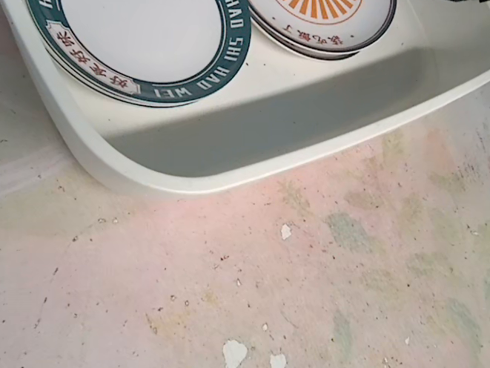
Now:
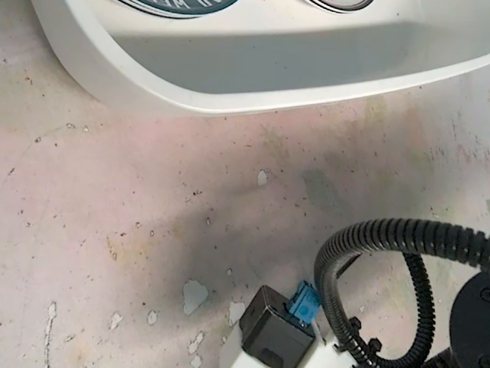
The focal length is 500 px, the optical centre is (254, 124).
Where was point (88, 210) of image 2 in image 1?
[126, 293]
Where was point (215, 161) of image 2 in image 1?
[237, 225]
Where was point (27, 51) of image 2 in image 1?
[57, 164]
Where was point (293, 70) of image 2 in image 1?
[303, 123]
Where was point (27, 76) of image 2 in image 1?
[59, 185]
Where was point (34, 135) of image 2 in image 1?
[71, 236]
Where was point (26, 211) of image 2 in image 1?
[72, 304]
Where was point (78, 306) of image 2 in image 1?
out of view
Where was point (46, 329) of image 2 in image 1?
out of view
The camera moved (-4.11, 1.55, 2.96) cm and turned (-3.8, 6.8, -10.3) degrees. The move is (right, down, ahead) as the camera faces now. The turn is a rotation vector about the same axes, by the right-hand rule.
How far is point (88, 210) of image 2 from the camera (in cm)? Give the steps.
In image 1: (126, 293)
Lens distortion: small, but non-square pixels can throw off triangulation
Depth ≈ 29.3 cm
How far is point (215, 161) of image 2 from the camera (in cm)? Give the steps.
In image 1: (237, 225)
Lens distortion: small, but non-square pixels can throw off triangulation
Depth ≈ 35.6 cm
